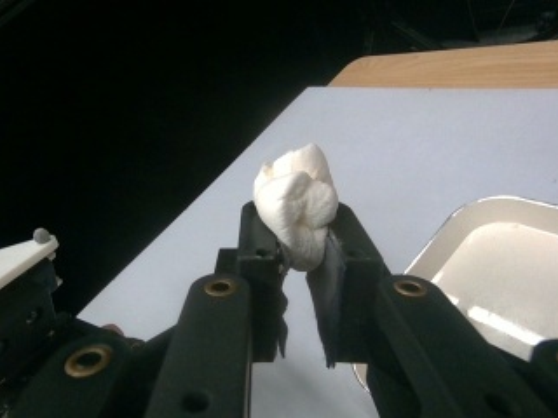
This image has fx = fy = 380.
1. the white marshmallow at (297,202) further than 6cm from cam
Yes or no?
yes
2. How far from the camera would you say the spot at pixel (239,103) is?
110.5cm
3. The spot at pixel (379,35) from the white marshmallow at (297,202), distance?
143.1cm
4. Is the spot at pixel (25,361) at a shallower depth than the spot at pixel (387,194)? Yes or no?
yes
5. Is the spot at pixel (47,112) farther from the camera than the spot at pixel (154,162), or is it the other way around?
the spot at pixel (154,162)
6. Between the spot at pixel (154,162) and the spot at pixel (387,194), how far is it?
83.4cm
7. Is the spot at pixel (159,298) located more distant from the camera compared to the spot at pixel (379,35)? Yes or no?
no
